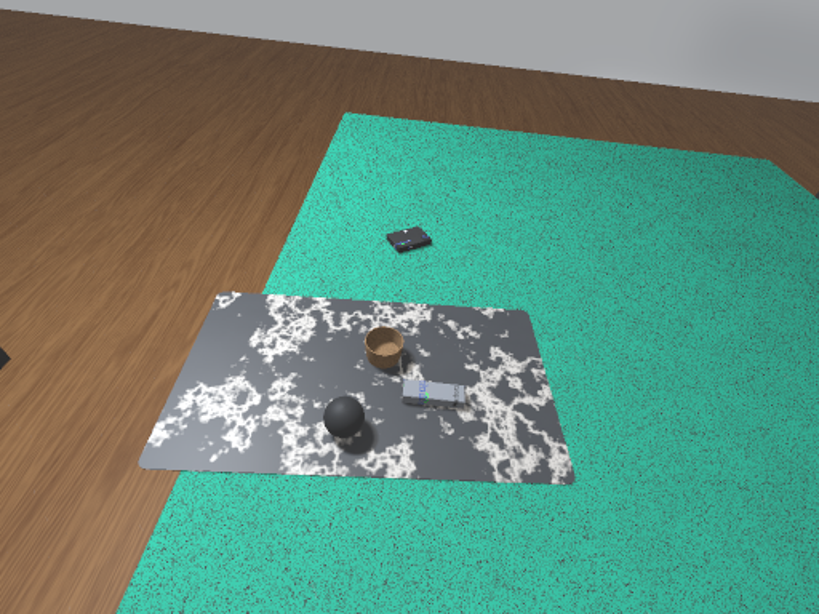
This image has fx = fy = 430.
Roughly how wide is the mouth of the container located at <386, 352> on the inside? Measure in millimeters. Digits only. 45
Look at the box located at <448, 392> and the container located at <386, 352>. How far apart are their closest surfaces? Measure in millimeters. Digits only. 29
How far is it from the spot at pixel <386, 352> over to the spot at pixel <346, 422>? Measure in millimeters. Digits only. 128
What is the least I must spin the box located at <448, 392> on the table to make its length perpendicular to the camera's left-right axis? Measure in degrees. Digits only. 89
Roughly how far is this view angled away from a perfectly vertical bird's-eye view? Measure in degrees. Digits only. 46
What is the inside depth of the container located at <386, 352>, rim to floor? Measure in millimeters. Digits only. 23
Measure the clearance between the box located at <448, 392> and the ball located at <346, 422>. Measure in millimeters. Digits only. 50
